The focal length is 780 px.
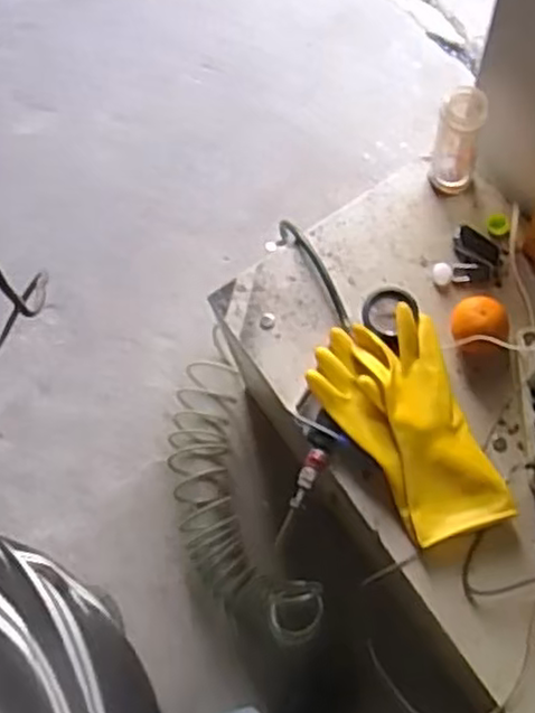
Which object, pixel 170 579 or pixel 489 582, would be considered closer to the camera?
pixel 489 582

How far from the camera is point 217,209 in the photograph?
137.8 cm

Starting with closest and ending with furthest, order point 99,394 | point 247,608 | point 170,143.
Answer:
1. point 247,608
2. point 99,394
3. point 170,143

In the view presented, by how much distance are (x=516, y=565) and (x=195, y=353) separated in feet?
2.135

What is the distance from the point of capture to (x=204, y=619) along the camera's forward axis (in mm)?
1152

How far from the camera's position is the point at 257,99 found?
4.712ft

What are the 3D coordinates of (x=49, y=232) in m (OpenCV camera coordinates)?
(-0.387, -0.224, 1.429)

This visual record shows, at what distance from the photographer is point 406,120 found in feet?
4.521

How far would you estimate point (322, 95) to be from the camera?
1.433 meters

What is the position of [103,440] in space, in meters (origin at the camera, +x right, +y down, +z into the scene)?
(-0.256, 0.130, 1.280)

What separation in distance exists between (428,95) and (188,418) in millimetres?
728

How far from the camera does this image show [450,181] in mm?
974

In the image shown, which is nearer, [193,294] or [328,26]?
[193,294]

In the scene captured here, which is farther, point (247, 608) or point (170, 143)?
point (170, 143)

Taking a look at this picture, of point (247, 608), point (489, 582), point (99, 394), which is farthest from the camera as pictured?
point (99, 394)

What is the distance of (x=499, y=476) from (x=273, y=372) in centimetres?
28.6

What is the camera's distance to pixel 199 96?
1.464 m

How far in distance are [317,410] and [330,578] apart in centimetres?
34.3

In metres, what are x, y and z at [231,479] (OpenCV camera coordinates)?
(-0.053, 0.185, 1.217)

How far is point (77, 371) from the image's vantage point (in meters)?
1.322

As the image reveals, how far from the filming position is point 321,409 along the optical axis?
90.1 cm

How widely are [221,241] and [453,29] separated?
2.063ft

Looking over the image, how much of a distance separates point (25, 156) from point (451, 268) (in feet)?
2.939
